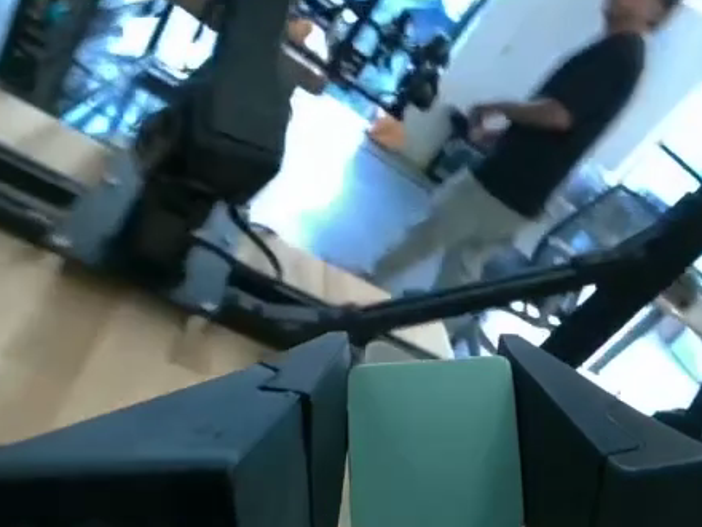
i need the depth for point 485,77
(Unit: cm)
407.2
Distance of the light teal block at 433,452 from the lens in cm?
8.0
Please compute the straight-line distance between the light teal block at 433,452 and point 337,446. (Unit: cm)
1.7
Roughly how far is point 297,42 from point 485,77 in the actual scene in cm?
283.5
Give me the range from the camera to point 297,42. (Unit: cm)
164.3
